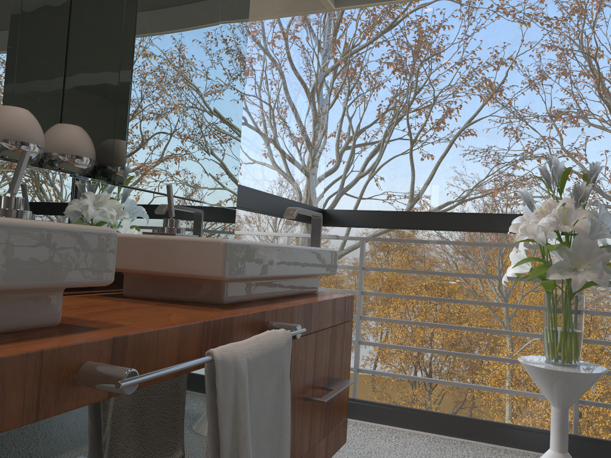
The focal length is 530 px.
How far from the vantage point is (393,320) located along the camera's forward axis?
687 centimetres

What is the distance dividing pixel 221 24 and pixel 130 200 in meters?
0.76

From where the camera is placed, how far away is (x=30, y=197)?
1.13 metres

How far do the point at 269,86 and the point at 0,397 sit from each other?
13.3 feet

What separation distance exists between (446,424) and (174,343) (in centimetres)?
208

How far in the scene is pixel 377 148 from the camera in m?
16.7

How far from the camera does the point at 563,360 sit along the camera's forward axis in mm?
1934

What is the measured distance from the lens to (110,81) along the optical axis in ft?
4.62

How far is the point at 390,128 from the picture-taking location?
51.9 feet

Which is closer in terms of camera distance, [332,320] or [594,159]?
[332,320]

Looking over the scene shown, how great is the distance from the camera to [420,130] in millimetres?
14185

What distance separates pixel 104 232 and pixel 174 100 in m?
0.87

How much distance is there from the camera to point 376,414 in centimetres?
268

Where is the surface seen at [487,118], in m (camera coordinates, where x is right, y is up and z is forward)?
(1.59, 0.92, 4.62)

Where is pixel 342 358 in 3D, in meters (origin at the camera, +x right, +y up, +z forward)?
(0.12, -0.42, 1.67)

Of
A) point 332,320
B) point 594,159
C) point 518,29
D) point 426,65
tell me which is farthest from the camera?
point 426,65

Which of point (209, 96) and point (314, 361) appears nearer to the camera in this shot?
point (314, 361)

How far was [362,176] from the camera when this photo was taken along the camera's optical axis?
54.9 feet

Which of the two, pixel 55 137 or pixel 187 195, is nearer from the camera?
pixel 55 137

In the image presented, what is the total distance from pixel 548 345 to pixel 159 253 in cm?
152

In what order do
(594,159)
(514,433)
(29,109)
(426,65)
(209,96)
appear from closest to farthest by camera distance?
(29,109), (209,96), (514,433), (594,159), (426,65)

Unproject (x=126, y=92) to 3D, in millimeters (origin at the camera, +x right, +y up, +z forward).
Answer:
(-469, 344, 1384)

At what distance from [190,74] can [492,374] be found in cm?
3534
